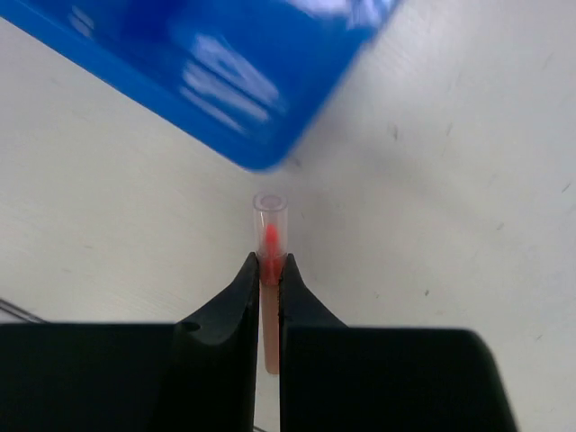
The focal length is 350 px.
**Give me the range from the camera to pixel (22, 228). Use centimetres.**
28.0 centimetres.

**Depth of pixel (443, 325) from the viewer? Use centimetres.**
27.2 centimetres.

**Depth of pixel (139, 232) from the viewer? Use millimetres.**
268 millimetres.

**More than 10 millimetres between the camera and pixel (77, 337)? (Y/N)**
Y.

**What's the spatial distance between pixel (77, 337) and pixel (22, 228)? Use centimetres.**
31.4 centimetres.

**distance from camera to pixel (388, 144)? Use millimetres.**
220 millimetres.

